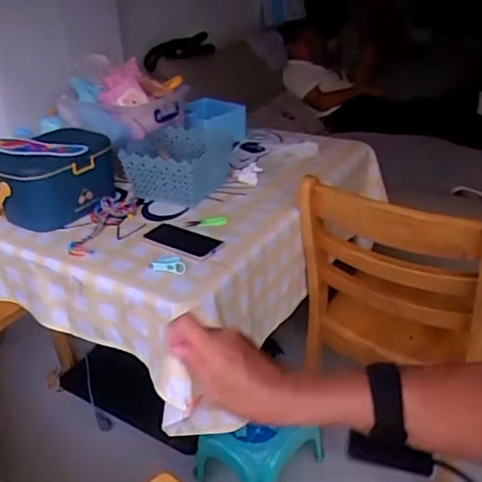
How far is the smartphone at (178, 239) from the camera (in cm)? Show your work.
Opposite edges: (149, 231), (215, 252)
True size across the line of sight ≈ 14.8 cm
Size in pixels = √((215 − 149)² + (252 − 231)²) = 69 px
Focal length ≈ 540 px
Depth = focal length × true size ÷ size in pixels = 540 × 14.8 ÷ 69 = 115.8 cm
